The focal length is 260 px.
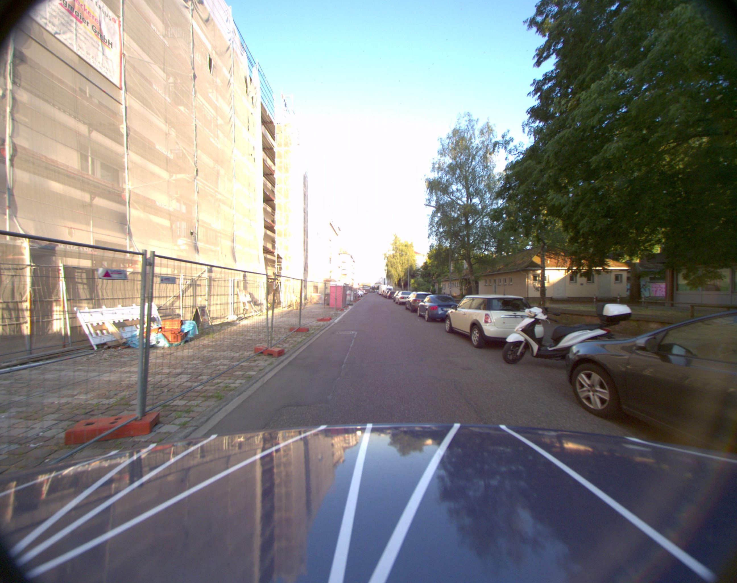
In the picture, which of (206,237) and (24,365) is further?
(206,237)

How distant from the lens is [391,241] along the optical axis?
6942cm

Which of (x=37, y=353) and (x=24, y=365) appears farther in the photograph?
(x=37, y=353)

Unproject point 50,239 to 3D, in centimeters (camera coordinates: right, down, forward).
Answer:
(-879, -151, 712)

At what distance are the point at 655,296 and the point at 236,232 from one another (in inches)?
1624

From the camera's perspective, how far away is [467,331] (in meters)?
7.43

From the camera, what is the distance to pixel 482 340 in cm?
648

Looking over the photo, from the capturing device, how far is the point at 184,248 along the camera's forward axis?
37.8 feet

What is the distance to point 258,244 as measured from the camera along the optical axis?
55.2 feet

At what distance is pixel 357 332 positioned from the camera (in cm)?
1028

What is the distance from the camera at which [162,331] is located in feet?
22.9

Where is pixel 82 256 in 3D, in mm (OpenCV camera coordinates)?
(-7357, -973, 6614)

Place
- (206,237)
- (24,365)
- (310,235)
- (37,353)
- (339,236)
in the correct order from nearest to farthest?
(24,365)
(37,353)
(206,237)
(310,235)
(339,236)

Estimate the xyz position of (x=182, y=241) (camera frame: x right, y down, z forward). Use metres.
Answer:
(-7.23, -2.03, 10.00)

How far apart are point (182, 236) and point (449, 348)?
10529 millimetres

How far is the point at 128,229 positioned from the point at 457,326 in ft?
39.7

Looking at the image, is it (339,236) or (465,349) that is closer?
(465,349)

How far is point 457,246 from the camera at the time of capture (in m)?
20.7

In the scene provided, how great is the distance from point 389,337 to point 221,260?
1167 centimetres

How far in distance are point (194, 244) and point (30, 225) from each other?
172 inches

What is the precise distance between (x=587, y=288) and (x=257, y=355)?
2958 cm

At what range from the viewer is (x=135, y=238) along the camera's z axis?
31.7 feet

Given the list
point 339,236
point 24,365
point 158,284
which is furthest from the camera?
point 339,236
